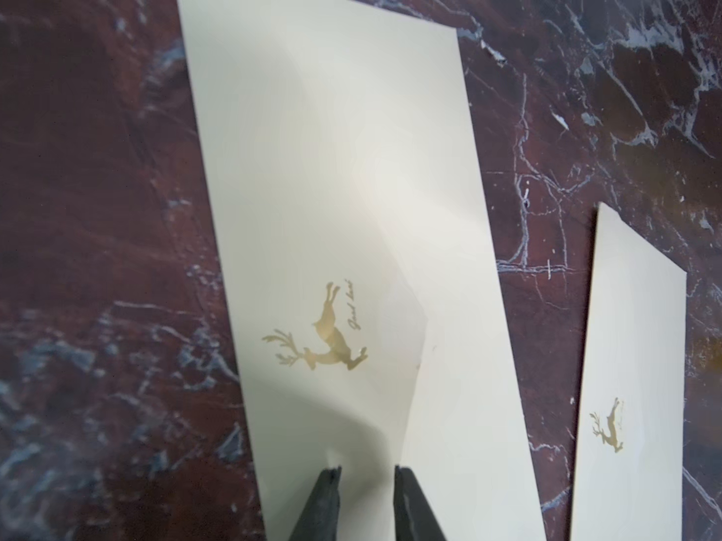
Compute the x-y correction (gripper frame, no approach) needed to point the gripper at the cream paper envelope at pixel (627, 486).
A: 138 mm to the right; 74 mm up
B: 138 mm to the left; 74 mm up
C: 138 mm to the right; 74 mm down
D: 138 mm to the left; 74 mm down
C
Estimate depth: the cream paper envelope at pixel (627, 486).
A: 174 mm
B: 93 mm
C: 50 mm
A
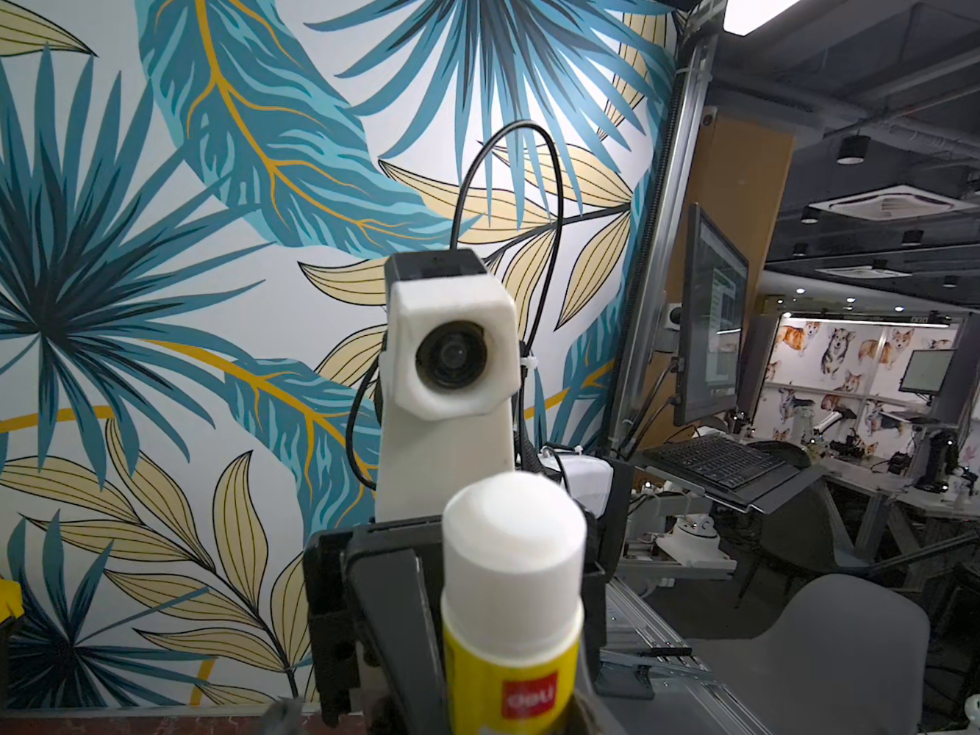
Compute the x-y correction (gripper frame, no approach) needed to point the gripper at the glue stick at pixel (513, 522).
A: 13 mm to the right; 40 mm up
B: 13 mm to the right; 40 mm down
A
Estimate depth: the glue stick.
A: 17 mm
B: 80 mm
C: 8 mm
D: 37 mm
B
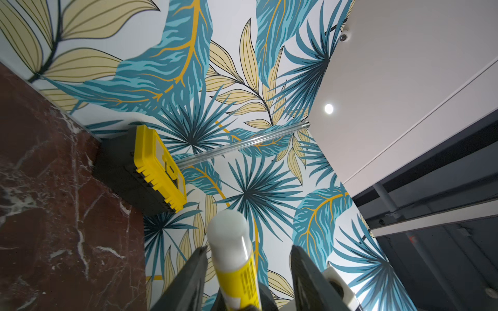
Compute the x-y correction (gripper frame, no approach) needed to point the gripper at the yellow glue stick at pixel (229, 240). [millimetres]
10 mm to the left; 13 mm up
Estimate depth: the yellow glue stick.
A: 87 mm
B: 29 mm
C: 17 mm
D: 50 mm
A
